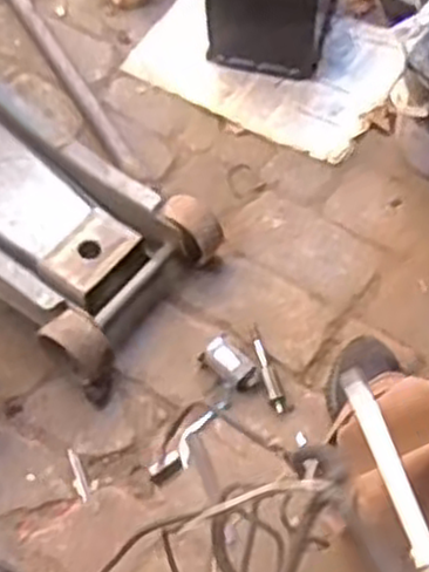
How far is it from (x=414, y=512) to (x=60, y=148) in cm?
89.2

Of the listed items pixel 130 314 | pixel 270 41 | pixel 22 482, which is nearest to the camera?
pixel 22 482

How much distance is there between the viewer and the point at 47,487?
99.8 centimetres

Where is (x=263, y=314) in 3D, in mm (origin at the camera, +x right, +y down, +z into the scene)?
(62, 37, 1099)

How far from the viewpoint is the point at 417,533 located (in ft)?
1.091

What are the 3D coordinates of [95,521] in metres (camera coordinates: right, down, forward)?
(-0.135, 0.268, 0.977)

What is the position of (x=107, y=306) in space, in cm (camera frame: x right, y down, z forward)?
(-13.0, 2.7, 107.8)

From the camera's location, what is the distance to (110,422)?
104.2 centimetres

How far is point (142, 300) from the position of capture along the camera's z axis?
3.702ft

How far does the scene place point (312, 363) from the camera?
1.068 m

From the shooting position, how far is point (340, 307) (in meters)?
1.105

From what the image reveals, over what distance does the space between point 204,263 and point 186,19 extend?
0.432 meters

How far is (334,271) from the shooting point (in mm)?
1134

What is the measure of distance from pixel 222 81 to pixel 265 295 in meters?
0.360

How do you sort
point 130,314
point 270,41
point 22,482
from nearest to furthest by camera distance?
point 22,482
point 130,314
point 270,41

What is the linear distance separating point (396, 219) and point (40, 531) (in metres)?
0.605

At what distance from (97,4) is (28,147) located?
14.65 inches

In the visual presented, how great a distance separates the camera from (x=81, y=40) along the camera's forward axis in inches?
53.53

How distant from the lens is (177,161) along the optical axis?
123.5 centimetres

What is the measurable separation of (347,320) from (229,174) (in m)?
0.277

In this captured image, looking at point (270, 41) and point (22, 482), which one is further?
point (270, 41)
